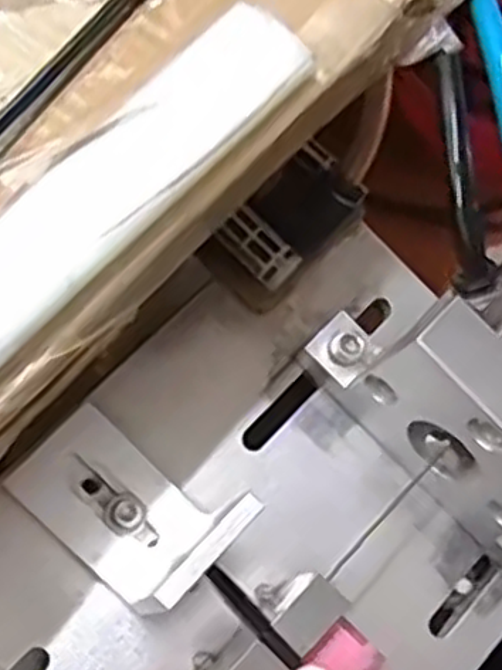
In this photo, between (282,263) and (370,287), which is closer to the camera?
(282,263)

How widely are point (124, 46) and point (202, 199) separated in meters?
0.052

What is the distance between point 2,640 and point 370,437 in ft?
0.457

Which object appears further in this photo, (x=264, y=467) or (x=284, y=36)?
(x=264, y=467)

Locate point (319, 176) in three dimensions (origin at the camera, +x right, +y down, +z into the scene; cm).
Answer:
(2.3, -5.2, 30.9)

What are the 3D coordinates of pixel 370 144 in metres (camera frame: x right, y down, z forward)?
(0.039, -0.061, 0.302)

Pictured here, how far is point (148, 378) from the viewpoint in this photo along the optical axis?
11.64 inches

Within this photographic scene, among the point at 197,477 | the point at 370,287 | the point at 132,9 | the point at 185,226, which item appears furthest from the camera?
the point at 370,287

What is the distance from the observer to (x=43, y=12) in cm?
25.9

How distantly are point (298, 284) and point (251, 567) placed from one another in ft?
0.329

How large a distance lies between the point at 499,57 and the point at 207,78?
92 millimetres

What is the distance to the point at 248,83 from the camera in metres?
0.239

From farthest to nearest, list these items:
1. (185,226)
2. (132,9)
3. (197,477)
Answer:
(197,477) > (132,9) > (185,226)

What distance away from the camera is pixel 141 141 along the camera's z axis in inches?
8.85

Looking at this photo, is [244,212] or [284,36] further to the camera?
[244,212]

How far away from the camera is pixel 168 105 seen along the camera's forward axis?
0.230 meters

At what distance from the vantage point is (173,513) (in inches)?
11.05

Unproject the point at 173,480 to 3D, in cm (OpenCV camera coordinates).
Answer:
(-2.5, 4.7, 28.6)

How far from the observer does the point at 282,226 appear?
0.305 m

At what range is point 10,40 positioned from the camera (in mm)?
254

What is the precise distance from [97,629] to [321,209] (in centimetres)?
15.5

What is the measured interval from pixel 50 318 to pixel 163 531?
0.097 meters

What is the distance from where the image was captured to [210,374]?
0.990 feet
